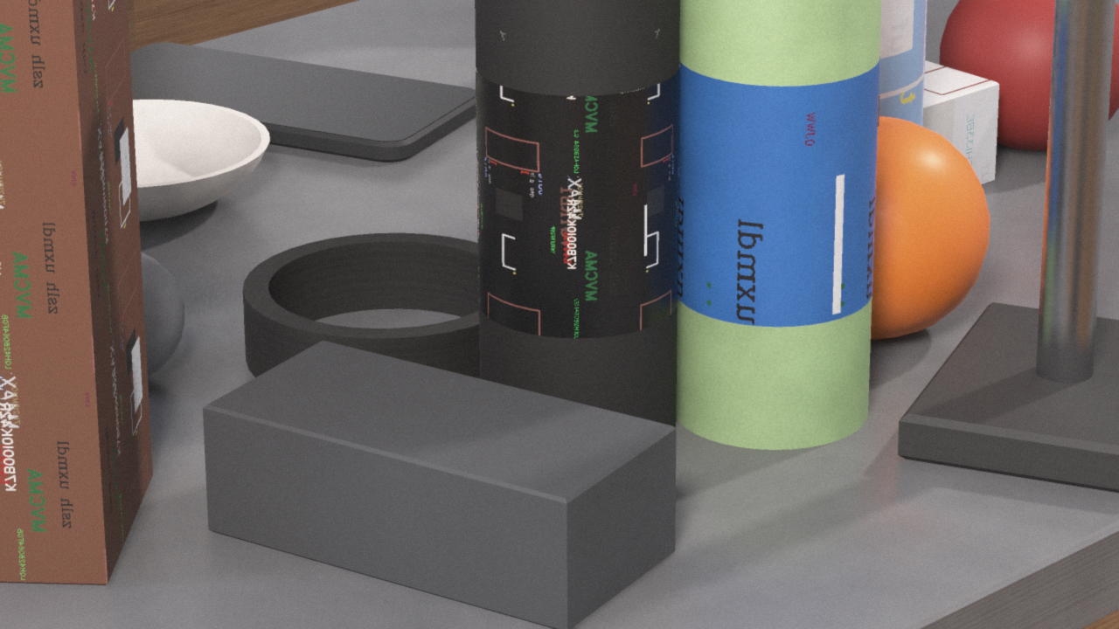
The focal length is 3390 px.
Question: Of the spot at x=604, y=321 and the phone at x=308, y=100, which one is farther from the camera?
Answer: the phone at x=308, y=100

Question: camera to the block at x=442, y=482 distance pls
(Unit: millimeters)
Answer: roughly 915 mm

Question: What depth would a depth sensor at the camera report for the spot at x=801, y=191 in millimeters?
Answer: roughly 989 mm

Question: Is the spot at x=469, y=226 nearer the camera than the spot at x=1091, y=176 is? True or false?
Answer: false

